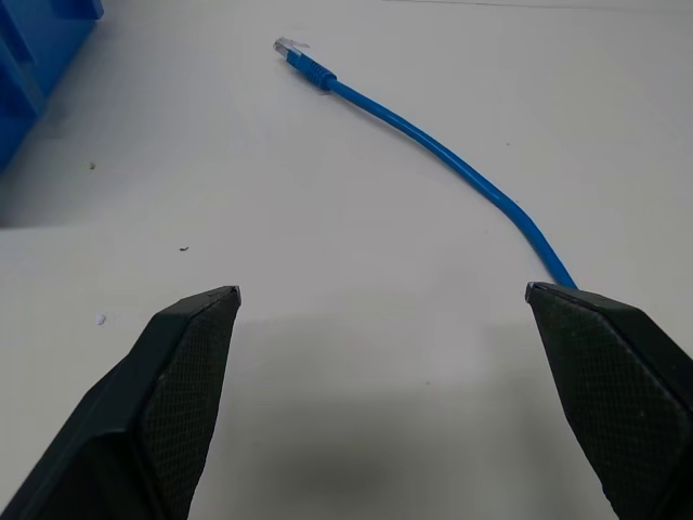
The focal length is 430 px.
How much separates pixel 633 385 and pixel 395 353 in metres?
0.064

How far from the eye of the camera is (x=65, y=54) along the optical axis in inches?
7.24

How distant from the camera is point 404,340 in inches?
4.82

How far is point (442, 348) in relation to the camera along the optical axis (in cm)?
12.2

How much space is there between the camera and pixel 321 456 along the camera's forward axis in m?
0.101

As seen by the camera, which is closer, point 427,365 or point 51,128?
point 427,365

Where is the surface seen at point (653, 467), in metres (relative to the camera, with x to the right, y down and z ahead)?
(0.045, 0.030, 0.061)

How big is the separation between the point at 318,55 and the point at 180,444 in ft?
0.623

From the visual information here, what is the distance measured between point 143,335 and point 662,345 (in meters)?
0.083

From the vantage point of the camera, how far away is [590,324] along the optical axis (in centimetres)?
7.6

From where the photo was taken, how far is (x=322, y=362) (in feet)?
0.378

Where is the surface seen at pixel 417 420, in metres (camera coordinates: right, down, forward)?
(0.020, 0.043, 0.113)

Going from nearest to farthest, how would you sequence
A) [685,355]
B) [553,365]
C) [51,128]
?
1. [685,355]
2. [553,365]
3. [51,128]

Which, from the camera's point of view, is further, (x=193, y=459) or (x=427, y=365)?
(x=427, y=365)

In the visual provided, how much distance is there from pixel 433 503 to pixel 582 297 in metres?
0.059

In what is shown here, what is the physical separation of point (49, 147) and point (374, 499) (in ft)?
0.555

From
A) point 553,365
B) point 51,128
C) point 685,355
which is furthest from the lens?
point 51,128

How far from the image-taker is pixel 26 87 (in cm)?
14.3

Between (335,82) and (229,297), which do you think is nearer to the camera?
(229,297)

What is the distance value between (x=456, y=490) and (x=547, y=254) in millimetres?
80

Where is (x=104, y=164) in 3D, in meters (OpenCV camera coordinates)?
(-0.090, -0.036, 0.160)

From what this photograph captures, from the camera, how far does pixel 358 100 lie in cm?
18.2

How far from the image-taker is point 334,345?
0.119 meters
